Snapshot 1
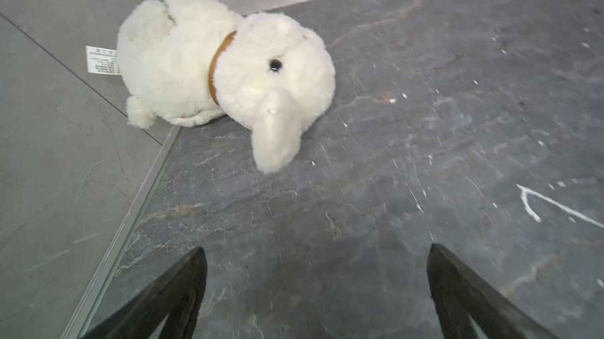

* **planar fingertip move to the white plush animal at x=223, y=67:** 0.08 metres to the left, then 0.05 metres up
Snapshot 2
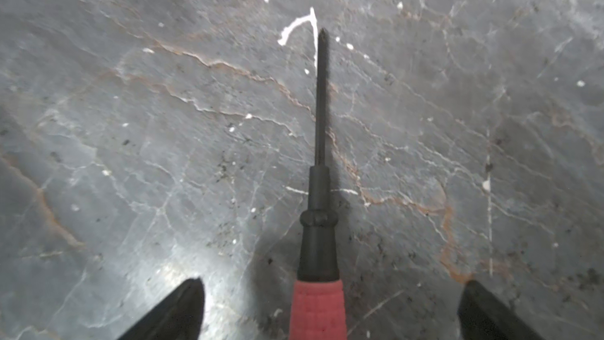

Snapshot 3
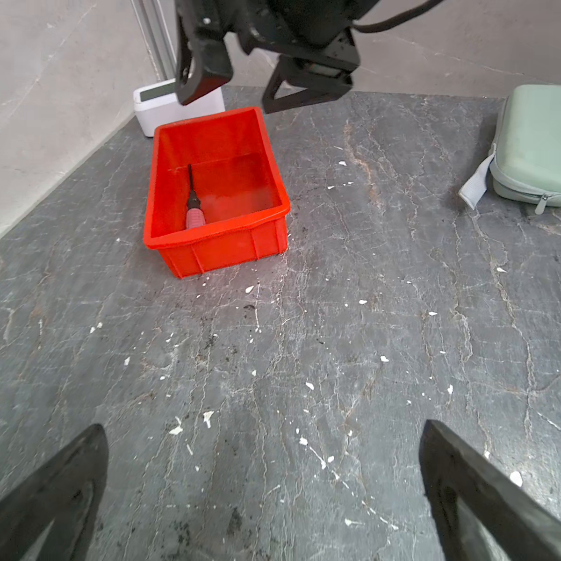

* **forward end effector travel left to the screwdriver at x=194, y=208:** 0.31 metres
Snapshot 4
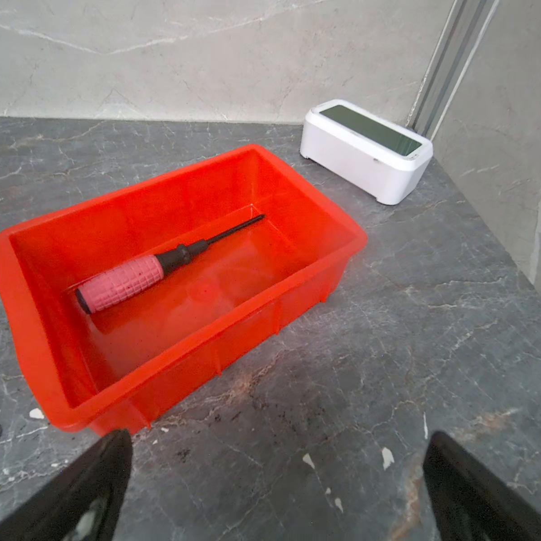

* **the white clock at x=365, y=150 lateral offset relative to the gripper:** 0.09 metres to the right
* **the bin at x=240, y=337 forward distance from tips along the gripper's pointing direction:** 0.09 metres
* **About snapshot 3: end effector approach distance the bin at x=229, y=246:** 0.22 metres
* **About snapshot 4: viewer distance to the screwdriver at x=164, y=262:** 0.23 metres
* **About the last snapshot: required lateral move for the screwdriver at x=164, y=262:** Left
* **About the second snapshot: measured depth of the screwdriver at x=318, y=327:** 0.10 metres
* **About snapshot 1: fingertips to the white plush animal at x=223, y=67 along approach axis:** 0.14 metres
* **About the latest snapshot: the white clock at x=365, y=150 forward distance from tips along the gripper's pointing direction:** 0.27 metres
